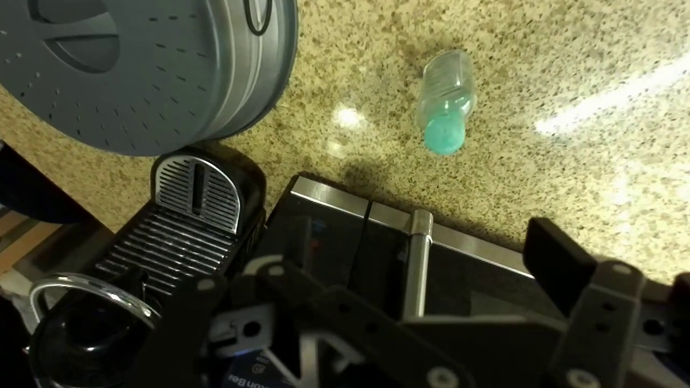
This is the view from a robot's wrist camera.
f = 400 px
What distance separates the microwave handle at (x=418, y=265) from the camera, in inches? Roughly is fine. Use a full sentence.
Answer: Along the camera's viewing axis, the microwave handle at (x=418, y=265) is 11 inches out.
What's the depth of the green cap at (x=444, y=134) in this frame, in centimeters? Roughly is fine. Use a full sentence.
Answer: From the viewpoint of this photo, the green cap at (x=444, y=134) is 22 centimeters away.
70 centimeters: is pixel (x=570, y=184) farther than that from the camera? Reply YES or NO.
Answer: NO
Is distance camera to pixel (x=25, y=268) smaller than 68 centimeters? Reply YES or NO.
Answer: NO
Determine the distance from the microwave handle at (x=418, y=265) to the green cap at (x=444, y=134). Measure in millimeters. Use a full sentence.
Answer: distance from the microwave handle at (x=418, y=265) to the green cap at (x=444, y=134) is roughly 108 millimeters
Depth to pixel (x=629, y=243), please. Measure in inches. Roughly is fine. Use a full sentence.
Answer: The camera is separated from pixel (x=629, y=243) by 15 inches.
